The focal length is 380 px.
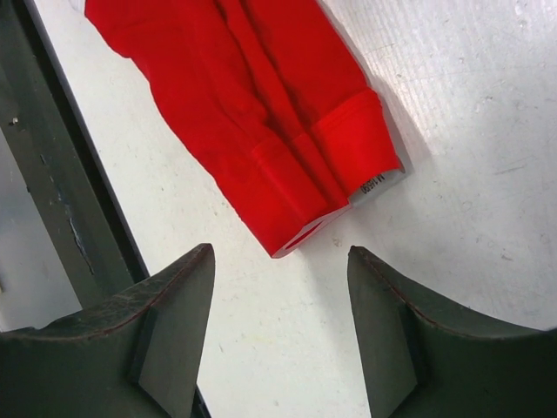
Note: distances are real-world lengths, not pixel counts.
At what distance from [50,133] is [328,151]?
0.31 m

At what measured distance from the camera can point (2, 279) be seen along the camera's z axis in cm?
60.5

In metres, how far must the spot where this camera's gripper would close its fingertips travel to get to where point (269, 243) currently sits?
0.03

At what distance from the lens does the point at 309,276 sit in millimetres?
216

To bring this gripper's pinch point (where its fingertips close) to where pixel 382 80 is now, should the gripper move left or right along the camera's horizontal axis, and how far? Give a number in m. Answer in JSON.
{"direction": "right", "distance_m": 0.044}

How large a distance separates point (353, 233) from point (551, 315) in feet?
0.29

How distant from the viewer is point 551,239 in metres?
0.14

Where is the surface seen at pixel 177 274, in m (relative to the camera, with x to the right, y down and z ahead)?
(-0.029, 0.019, 0.108)

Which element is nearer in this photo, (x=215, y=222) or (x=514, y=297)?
(x=514, y=297)

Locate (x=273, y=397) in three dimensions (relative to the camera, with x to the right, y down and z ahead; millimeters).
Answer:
(-3, 135, 269)

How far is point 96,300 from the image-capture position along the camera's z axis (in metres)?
0.40

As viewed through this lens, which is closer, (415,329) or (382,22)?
(415,329)

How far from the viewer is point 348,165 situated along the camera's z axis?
0.16 metres

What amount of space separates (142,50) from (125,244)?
19.6 cm

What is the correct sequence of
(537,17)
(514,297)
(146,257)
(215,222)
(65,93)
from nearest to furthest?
(537,17) → (514,297) → (215,222) → (146,257) → (65,93)

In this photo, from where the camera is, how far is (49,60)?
1.097 feet

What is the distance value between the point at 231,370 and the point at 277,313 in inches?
3.34

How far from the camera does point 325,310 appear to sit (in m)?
0.21

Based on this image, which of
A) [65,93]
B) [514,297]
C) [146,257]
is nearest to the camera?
[514,297]

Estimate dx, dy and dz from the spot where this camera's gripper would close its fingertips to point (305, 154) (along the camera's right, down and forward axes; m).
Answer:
(0.011, -0.042, 0.016)

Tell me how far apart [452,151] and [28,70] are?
1.216 feet

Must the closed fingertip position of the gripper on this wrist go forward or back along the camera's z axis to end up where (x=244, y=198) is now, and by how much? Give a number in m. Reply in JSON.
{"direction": "forward", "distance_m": 0.033}

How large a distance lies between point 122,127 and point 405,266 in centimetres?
22.5

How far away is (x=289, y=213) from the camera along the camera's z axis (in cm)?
16.7

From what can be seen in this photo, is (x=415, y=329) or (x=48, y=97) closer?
(x=415, y=329)

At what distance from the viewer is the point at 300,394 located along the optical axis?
0.821 feet

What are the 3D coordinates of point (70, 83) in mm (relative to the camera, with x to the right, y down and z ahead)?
(-170, -103, 311)
